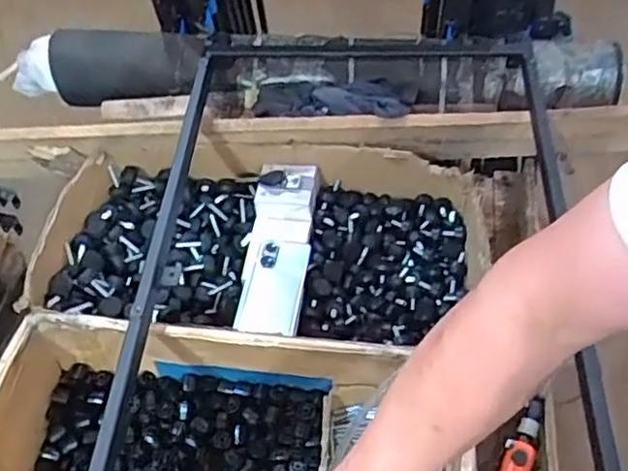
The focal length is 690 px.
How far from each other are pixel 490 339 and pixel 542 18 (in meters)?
0.740

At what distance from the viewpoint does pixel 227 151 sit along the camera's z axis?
104.5 centimetres

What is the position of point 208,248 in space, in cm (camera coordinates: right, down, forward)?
(-15.4, 1.9, 102.2)

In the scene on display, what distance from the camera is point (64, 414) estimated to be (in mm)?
875

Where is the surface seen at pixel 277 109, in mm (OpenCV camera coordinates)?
(-55, -190, 1048)

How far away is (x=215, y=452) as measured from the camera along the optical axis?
0.835m

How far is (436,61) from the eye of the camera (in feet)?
3.332

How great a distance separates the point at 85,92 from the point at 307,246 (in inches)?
19.09

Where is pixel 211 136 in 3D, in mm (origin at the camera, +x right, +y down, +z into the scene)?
(-151, -147, 1028)

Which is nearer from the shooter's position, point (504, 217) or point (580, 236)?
point (580, 236)

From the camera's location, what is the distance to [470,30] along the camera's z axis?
108.2 cm

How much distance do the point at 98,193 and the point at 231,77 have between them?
0.912 feet

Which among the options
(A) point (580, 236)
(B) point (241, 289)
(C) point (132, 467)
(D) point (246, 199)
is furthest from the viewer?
(D) point (246, 199)

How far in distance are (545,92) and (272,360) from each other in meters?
0.576

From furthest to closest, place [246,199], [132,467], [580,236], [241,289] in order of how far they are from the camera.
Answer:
[246,199] → [241,289] → [132,467] → [580,236]

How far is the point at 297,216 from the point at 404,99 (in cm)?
24.6

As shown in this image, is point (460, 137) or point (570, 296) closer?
point (570, 296)

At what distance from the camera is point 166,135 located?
3.380 feet

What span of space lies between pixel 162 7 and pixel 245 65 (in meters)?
0.221

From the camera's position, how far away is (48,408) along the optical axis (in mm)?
878

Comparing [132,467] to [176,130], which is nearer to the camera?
[132,467]

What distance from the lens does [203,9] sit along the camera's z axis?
1.218m

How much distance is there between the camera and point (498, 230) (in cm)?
115.4
